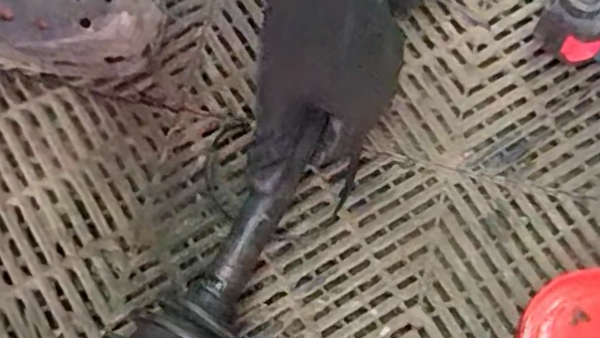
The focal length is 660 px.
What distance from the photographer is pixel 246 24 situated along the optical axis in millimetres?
518

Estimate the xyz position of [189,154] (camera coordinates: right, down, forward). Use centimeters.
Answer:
(-7.8, -0.9, 48.6)

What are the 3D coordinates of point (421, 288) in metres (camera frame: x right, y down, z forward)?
(0.083, 0.081, 0.438)

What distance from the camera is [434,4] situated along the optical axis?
1.679 ft

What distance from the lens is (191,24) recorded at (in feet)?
1.719

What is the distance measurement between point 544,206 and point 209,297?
0.780 feet

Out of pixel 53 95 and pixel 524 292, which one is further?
pixel 53 95

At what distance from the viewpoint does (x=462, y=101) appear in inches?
19.05

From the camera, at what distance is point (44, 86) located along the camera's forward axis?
51.0cm

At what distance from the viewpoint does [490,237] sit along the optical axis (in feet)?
1.464

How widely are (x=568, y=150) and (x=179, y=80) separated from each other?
11.35 inches

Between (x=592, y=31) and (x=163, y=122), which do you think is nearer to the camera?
(x=592, y=31)

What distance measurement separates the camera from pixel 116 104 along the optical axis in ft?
1.655

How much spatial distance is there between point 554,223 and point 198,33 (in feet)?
0.973

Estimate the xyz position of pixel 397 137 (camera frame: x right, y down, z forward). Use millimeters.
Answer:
(71, -22, 478)

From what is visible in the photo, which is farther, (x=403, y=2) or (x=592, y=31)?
(x=403, y=2)

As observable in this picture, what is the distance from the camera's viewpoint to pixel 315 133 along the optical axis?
0.435 m

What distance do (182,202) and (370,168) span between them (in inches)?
5.32

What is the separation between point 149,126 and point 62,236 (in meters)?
0.099

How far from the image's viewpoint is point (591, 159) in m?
0.461

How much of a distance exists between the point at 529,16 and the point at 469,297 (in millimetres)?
219
